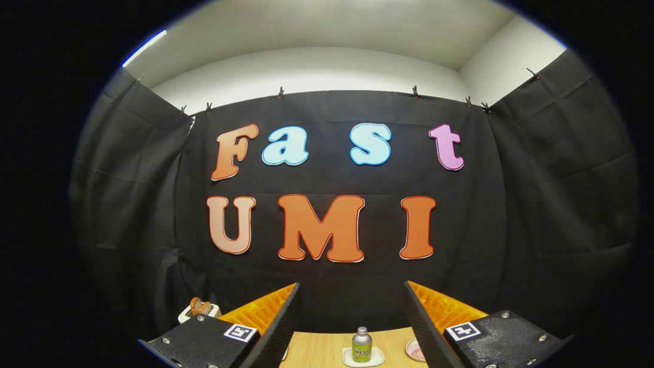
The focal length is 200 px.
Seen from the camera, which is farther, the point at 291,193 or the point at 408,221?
the point at 291,193

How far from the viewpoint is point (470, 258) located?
24.98 inches

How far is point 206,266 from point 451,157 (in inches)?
52.55

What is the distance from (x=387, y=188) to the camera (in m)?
0.757

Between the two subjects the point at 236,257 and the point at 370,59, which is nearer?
the point at 236,257

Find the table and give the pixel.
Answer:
(325, 365)

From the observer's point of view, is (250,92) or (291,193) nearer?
(291,193)

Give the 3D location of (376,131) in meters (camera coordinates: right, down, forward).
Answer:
(0.214, -0.276, 0.844)

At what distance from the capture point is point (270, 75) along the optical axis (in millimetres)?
1376

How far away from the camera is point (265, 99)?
991mm

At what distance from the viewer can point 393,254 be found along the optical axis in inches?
26.82

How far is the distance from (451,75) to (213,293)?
2.782m

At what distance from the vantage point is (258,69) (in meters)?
1.418

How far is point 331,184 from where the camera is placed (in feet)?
2.578

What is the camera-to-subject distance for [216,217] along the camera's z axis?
0.813m

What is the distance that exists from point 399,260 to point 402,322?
35.0 centimetres

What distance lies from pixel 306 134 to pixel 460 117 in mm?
829

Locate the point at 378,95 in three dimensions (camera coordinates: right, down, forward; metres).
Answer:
(0.253, -0.551, 0.925)
